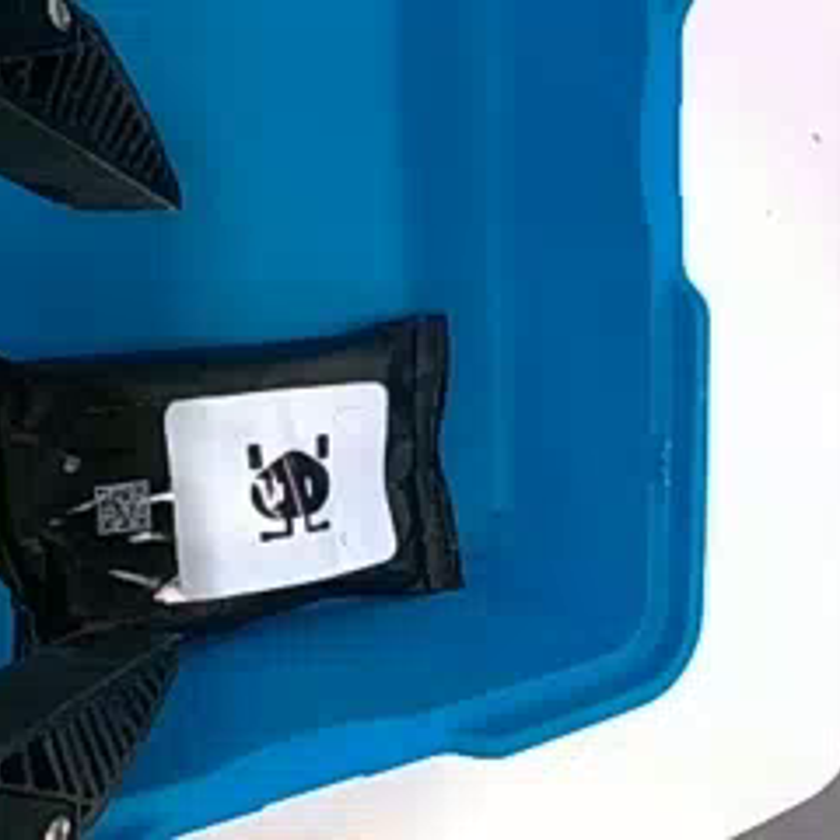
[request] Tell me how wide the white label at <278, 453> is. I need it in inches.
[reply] 2.4 inches.
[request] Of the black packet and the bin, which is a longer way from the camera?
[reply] The bin.
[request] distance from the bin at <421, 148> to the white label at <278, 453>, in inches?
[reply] 4.4 inches.
